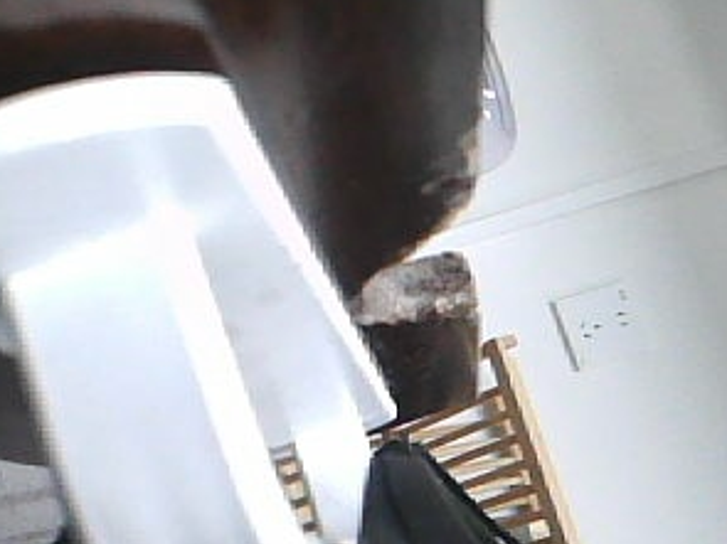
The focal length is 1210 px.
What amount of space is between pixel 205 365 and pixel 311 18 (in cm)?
2.2

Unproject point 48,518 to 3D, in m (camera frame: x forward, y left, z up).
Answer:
(0.611, 0.159, -0.124)

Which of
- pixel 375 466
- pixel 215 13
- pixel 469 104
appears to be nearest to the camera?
pixel 215 13

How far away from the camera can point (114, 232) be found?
7.3cm

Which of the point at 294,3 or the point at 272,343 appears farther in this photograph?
the point at 272,343

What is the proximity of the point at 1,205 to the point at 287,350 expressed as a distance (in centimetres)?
4.1

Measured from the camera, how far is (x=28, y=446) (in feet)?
0.594

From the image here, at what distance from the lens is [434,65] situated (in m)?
0.081

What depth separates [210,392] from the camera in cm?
7.6

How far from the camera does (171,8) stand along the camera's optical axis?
6.3cm

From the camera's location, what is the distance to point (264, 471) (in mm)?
80

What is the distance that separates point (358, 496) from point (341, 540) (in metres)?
0.010

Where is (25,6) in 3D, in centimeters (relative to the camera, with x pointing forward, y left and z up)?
(5.8, 1.7, 1.3)

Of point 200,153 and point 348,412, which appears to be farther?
point 348,412

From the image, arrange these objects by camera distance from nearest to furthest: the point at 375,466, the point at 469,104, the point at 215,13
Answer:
the point at 215,13, the point at 469,104, the point at 375,466

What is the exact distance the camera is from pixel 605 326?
1.595 m

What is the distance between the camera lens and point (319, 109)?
0.264ft

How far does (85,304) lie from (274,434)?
5.1cm

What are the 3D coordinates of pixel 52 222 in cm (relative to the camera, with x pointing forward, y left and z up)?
(7.0, 1.8, 0.3)

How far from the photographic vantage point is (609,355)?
1.588 metres

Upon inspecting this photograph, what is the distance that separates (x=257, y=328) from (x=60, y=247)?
0.026 metres

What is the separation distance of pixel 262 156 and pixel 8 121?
0.024m

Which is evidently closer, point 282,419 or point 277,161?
point 277,161
